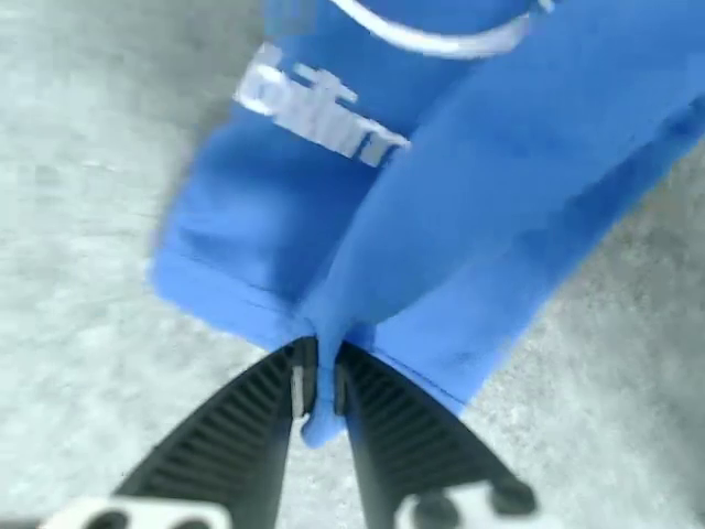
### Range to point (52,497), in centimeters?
22.7 cm.

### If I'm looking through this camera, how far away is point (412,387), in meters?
0.107 m.

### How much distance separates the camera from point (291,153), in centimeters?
16.4 cm.

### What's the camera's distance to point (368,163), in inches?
6.5 in.

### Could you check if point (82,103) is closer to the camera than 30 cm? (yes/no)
Yes.

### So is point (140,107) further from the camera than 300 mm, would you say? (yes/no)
No.

